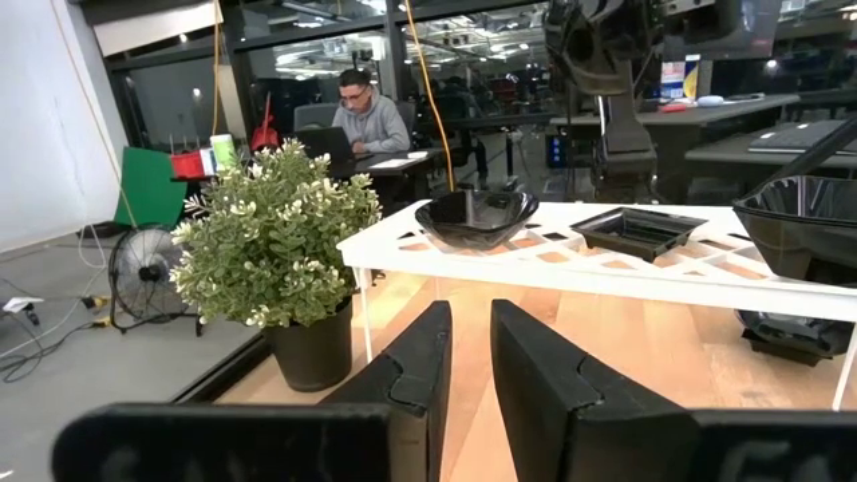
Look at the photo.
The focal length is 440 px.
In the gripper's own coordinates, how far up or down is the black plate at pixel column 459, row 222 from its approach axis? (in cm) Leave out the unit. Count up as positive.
-3.3
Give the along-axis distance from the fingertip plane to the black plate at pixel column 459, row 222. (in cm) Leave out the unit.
19.2
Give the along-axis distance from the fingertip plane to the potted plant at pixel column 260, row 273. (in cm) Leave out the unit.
18.9
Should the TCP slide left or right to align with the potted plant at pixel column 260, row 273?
left
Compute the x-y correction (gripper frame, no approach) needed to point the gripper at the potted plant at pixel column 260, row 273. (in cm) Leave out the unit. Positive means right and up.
-13.5, -7.0
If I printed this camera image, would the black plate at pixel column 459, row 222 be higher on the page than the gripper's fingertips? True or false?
True
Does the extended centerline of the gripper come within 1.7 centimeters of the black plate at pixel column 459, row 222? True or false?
False
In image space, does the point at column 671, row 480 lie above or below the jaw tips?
Below
